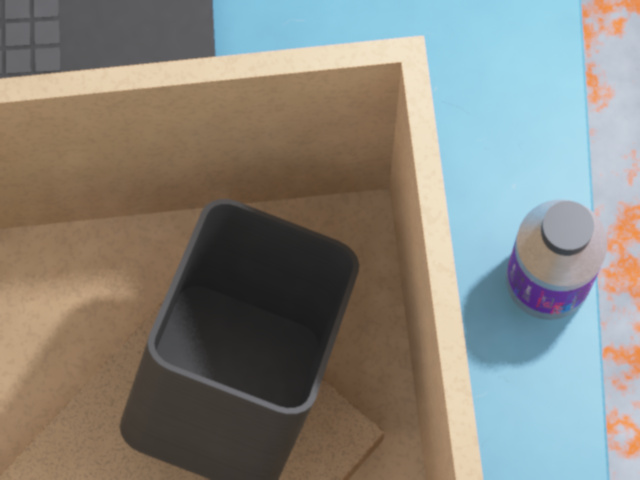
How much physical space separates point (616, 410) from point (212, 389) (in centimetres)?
89.9

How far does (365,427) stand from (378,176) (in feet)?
0.53

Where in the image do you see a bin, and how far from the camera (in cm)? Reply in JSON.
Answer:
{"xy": [243, 336], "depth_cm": 127.3}

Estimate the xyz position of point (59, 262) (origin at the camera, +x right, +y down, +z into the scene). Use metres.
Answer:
(-0.166, 0.014, 1.326)

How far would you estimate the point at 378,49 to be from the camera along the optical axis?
1.14 meters

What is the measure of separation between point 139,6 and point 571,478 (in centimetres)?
41.4

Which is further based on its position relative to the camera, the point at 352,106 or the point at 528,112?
the point at 528,112

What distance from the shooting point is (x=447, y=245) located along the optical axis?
1.10 m

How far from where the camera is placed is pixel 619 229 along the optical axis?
6.646 ft

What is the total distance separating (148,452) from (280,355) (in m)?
0.12

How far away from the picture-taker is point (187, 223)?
4.376ft

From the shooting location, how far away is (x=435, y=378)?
3.706ft

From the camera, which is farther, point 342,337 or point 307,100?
point 342,337

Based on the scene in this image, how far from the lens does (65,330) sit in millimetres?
1313

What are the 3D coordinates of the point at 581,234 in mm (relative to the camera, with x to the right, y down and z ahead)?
(153, -3, 1216)

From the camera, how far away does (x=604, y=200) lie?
203.5cm

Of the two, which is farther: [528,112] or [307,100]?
[528,112]

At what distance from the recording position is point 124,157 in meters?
1.23
